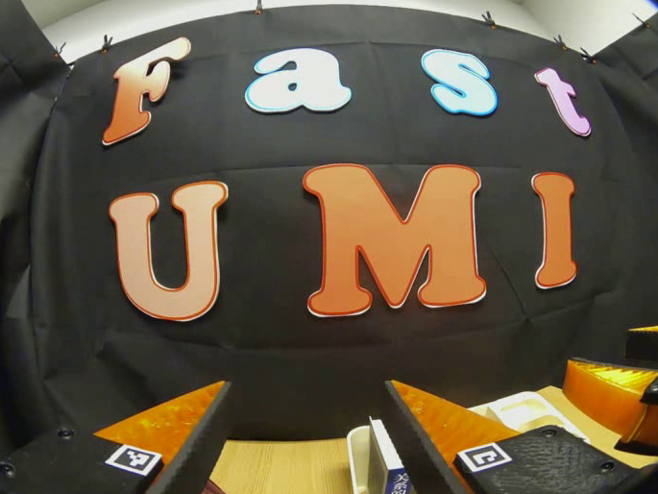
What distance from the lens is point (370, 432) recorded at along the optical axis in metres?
0.423

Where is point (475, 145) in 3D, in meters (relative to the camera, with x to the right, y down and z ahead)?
(0.348, -0.265, 0.625)

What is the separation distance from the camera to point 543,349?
64.6 cm

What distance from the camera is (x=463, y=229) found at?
60.7cm

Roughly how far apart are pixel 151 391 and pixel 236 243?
48.3cm

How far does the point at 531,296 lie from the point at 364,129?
601 millimetres

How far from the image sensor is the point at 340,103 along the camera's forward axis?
61.3 centimetres

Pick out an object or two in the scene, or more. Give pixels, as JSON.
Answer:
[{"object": "white book rack", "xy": [358, 487]}, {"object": "wooden table", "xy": [284, 479]}]

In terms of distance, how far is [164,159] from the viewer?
586 millimetres

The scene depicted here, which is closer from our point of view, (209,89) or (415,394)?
(415,394)

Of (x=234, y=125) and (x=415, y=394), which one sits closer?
(x=415, y=394)

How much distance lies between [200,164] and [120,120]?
31.1 centimetres

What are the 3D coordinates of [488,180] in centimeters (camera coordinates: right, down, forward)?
(36.9, -17.1, 62.4)

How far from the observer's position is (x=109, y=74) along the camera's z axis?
0.605m

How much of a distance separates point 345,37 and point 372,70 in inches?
5.76

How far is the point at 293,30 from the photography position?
2.028 ft

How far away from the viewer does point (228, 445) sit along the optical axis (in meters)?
0.603
